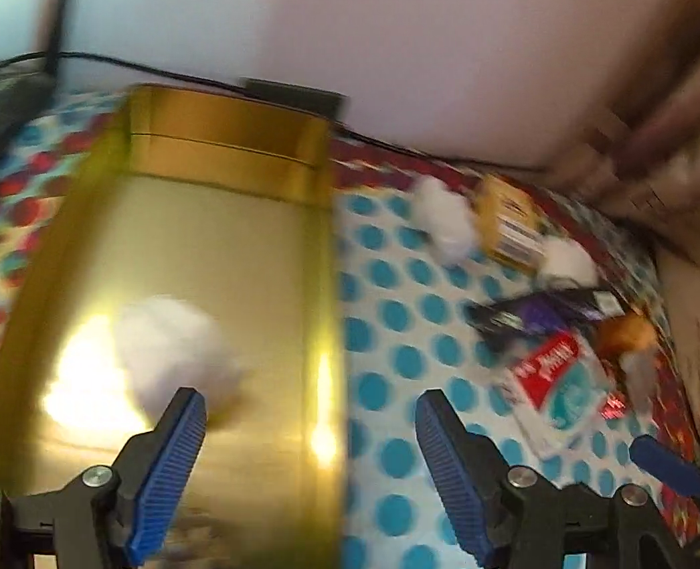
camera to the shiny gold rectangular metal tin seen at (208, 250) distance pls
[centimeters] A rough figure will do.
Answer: ~25 cm.
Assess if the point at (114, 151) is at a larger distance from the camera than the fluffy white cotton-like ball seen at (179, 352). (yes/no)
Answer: Yes.
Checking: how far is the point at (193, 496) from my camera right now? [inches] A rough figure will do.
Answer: ~7 in.
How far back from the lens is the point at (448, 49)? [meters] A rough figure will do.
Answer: ~0.33 m.
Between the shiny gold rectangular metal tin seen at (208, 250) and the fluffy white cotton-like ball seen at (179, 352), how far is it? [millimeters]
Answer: ~103 mm.
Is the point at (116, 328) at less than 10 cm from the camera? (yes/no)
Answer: No.
